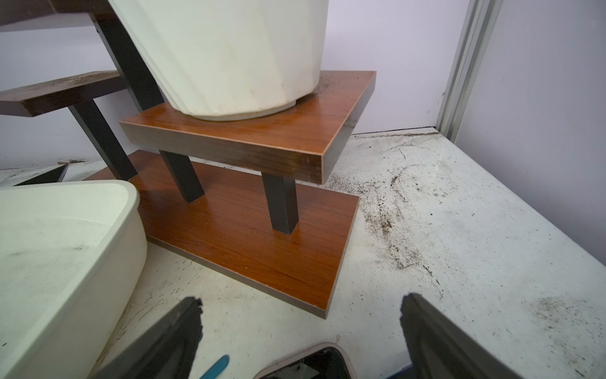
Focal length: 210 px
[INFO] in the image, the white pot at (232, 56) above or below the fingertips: above
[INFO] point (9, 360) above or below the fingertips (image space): below
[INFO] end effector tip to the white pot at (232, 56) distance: 11.3 centimeters
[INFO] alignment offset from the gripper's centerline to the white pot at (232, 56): left by 3.3 centimeters and up by 9.4 centimeters
